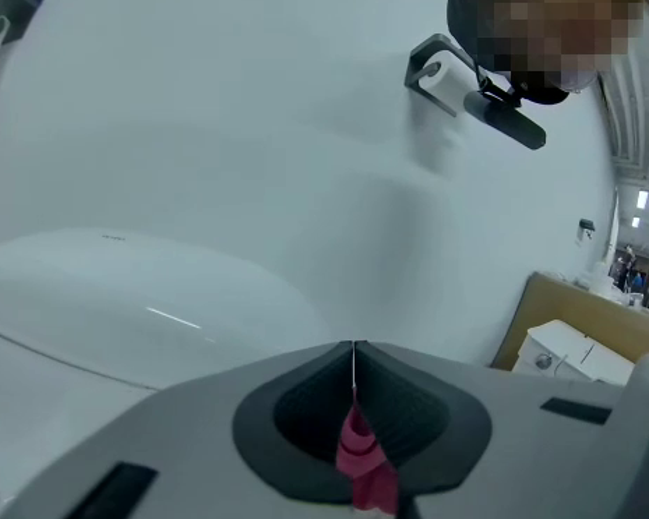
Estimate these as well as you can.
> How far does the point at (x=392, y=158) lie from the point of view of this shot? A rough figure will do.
0.39 meters
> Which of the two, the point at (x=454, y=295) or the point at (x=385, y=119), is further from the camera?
The point at (x=454, y=295)
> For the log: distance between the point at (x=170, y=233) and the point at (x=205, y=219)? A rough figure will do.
0.07 meters
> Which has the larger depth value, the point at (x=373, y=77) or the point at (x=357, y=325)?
The point at (x=357, y=325)
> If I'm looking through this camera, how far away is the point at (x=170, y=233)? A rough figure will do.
0.33 meters
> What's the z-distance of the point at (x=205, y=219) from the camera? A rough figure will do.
0.34 meters
